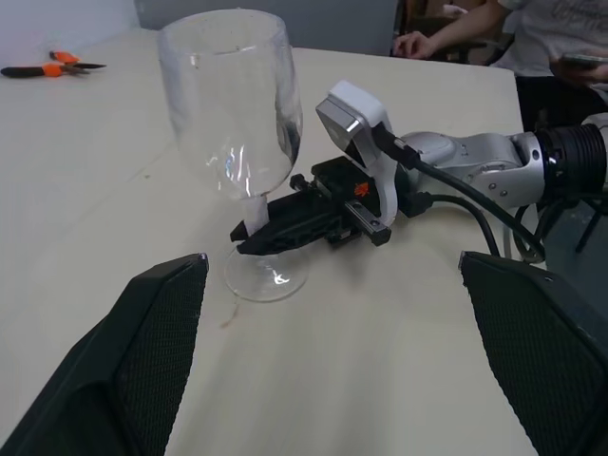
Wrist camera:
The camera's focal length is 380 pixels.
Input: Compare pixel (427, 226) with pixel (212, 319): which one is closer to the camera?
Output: pixel (212, 319)
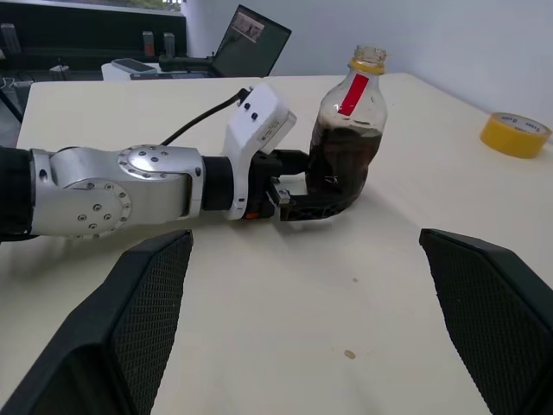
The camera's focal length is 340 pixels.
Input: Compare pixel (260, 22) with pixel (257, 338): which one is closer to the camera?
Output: pixel (257, 338)
